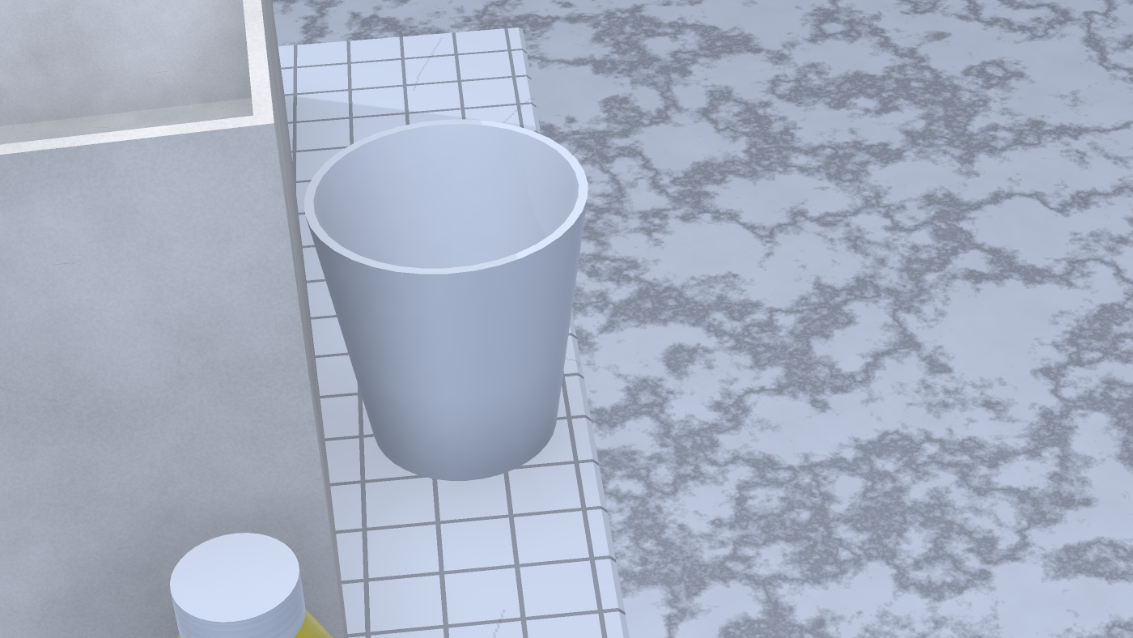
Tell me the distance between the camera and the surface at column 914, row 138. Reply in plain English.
In camera coordinates, the surface at column 914, row 138 has a depth of 2.430 metres.

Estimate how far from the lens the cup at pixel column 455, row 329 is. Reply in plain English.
The cup at pixel column 455, row 329 appears at a camera distance of 0.638 metres.

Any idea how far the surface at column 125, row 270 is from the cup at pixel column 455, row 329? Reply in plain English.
Measured in 3D, the distance from the surface at column 125, row 270 to the cup at pixel column 455, row 329 is 0.187 metres.

